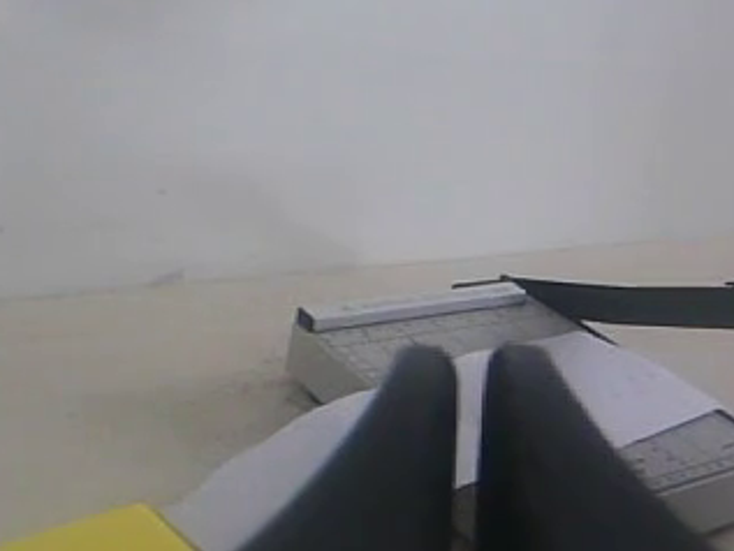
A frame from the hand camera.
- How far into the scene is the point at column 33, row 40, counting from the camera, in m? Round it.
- 0.66 meters.
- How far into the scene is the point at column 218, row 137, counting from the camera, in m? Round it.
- 0.75 meters.
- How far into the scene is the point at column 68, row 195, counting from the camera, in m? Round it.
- 0.71 meters.
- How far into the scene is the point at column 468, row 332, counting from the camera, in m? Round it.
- 0.68 meters.
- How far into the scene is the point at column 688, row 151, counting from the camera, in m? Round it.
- 0.99 meters.
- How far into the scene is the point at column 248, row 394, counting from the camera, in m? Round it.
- 0.65 meters.
